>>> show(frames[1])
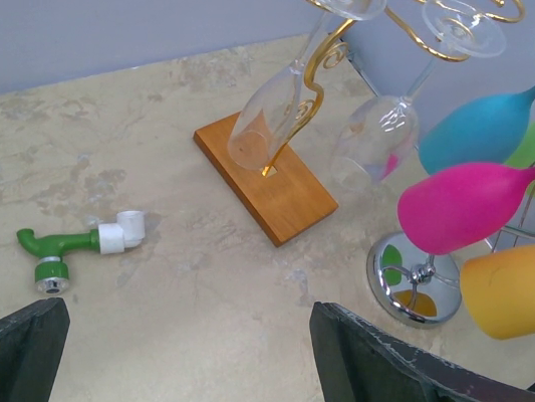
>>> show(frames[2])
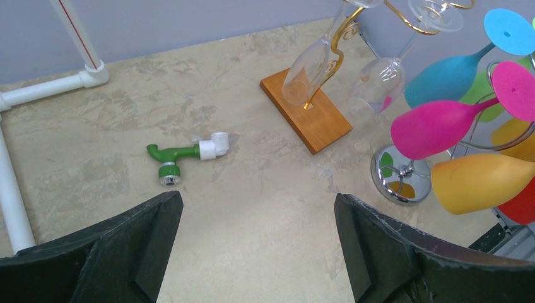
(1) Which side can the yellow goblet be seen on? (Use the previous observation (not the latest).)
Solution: right
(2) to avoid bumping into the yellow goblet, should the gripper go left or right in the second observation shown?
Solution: left
